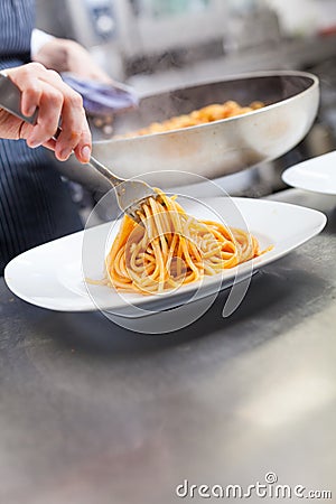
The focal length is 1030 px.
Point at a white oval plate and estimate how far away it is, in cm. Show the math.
Location: (72, 264)
Edges: (11, 289), (325, 222)
Span in the image = √((325 − 11)² + (289 − 222)²) = 321 px
Physical span ≈ 32.1 cm
Distance = focal length × physical span / span in the image = 1030 × 32.1 / 321 = 103.0 cm
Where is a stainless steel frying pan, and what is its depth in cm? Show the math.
Location: (214, 136)
Edges: (66, 174), (317, 100)
Span in the image = √((317 − 66)² + (174 − 100)²) = 262 px
Physical span ≈ 30.6 cm
Distance = focal length × physical span / span in the image = 1030 × 30.6 / 262 = 120.3 cm
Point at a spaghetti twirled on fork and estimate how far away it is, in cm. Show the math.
Location: (173, 249)
Edges: (106, 257), (255, 239)
Span in the image = √((255 − 106)² + (257 − 239)²) = 150 px
Physical span ≈ 14.7 cm
Distance = focal length × physical span / span in the image = 1030 × 14.7 / 150 = 100.9 cm
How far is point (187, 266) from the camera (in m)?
0.987
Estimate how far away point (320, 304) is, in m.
0.945
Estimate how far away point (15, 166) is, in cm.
131.9
